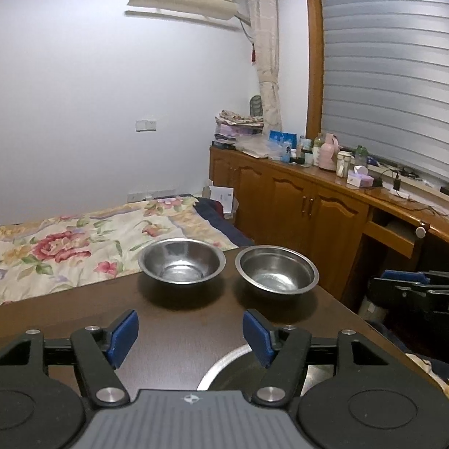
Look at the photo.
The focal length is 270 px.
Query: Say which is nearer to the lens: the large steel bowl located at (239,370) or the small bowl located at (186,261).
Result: the large steel bowl
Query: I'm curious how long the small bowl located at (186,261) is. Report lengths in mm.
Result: 132 mm
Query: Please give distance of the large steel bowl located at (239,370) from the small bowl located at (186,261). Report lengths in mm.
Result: 252 mm
